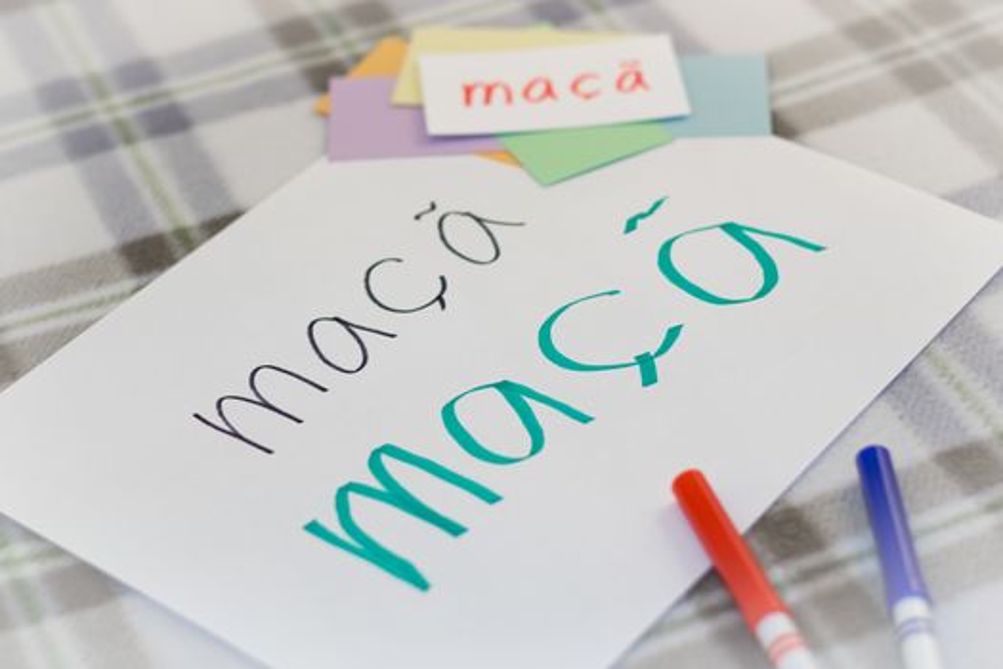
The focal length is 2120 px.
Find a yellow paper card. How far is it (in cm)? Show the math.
Location: (476, 44)
Endpoints: (402, 67), (619, 33)
Span in the image = sqrt((619 - 402)**2 + (67 - 33)**2) = 220 px
Actual span ~ 6.9 cm
Distance from the camera = focal length * actual span / span in the image = 2120 * 6.9 / 220 = 66.5 cm
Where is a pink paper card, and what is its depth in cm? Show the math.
Location: (384, 125)
Endpoints: (331, 111), (503, 150)
Span in the image = sqrt((503 - 331)**2 + (150 - 111)**2) = 176 px
Actual span ~ 5.3 cm
Distance from the camera = focal length * actual span / span in the image = 2120 * 5.3 / 176 = 63.8 cm
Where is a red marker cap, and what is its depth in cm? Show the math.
Location: (726, 549)
Endpoints: (682, 473), (765, 614)
Span in the image = sqrt((765 - 682)**2 + (614 - 473)**2) = 164 px
Actual span ~ 3.9 cm
Distance from the camera = focal length * actual span / span in the image = 2120 * 3.9 / 164 = 50.4 cm
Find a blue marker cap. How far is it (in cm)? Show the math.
Location: (889, 526)
Endpoints: (870, 446), (906, 595)
Span in the image = sqrt((906 - 870)**2 + (595 - 446)**2) = 153 px
Actual span ~ 3.7 cm
Distance from the camera = focal length * actual span / span in the image = 2120 * 3.7 / 153 = 51.3 cm
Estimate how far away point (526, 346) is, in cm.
55.8
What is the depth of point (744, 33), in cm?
66.7
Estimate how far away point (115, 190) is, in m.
0.62
